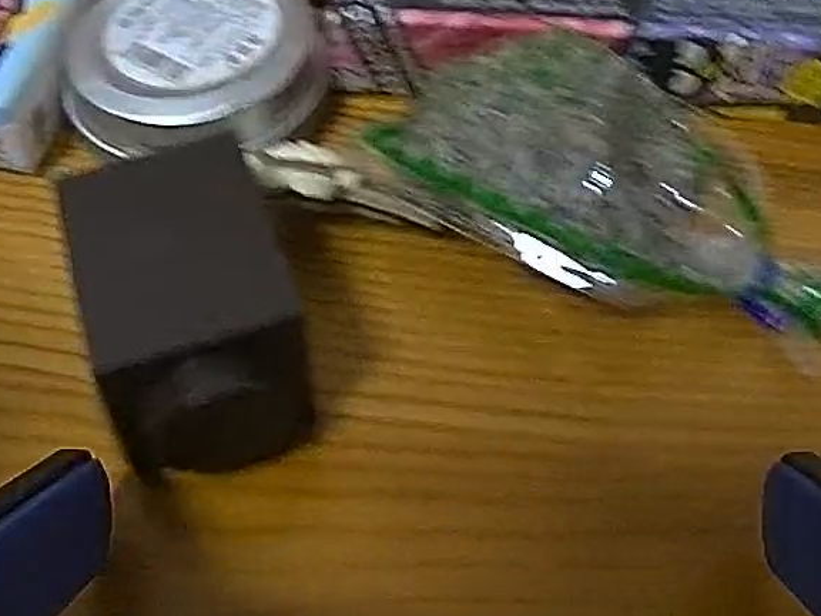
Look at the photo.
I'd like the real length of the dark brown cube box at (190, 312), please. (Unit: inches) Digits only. 2
